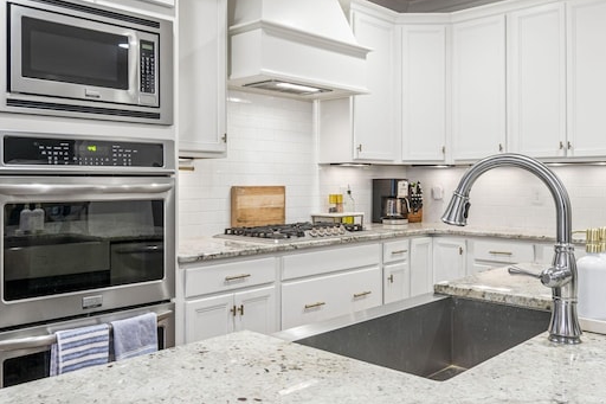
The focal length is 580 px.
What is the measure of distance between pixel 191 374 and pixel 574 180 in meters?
3.96

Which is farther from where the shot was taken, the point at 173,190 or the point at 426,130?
the point at 426,130

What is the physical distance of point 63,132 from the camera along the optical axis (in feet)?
7.33

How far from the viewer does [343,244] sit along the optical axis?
3.55 meters

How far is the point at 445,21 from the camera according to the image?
14.9ft

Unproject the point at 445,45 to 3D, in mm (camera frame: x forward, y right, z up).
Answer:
(4566, 1139, 1248)

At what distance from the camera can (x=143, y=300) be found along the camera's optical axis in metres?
2.48

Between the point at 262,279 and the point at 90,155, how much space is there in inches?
46.0

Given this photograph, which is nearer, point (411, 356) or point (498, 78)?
point (411, 356)

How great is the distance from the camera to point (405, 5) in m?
5.18

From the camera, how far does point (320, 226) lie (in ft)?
12.5

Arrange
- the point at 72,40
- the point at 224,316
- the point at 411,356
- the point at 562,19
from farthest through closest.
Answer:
1. the point at 562,19
2. the point at 224,316
3. the point at 72,40
4. the point at 411,356

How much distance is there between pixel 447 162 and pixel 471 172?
3.51m

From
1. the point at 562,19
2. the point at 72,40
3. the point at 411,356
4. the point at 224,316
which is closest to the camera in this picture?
the point at 411,356

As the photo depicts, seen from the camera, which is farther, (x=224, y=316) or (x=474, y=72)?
(x=474, y=72)

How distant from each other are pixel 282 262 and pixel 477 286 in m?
1.55

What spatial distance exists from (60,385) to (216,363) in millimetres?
265

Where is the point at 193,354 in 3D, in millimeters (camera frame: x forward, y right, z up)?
(1127, -213, -296)

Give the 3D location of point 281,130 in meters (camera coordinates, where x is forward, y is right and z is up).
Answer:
(4.17, -0.16, 0.52)

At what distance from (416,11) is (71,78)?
372 cm

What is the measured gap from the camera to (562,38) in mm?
3988

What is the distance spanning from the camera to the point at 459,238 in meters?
4.20

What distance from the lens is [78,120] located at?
2283 millimetres
